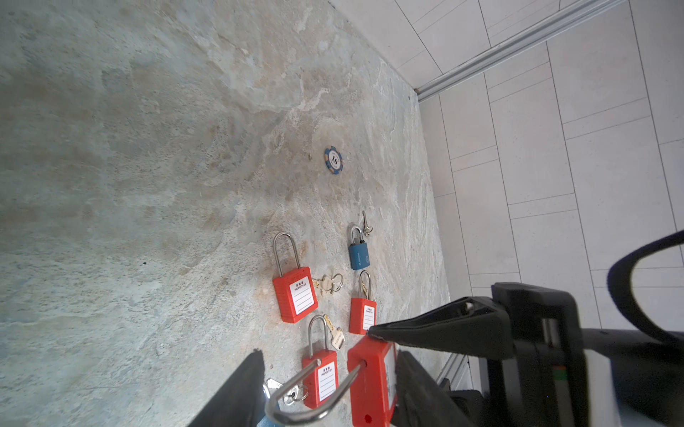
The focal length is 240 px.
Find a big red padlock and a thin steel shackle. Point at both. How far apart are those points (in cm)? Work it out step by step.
Big red padlock: at (321, 383), depth ≈ 25.9 cm
Thin steel shackle: at (283, 233), depth ≈ 26.5 cm
Difference in the image plane ≈ 15.7 cm
Depth difference = 26.5 - 25.9 = 0.6 cm
Total distance = sqrt(difference in the image plane^2 + depth difference^2) = sqrt(15.7^2 + 0.6^2) = 15.7 cm
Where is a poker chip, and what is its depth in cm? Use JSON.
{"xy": [333, 157], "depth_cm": 36.1}
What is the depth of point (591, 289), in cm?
56.6
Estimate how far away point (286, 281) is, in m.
0.243
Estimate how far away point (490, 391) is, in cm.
15.5
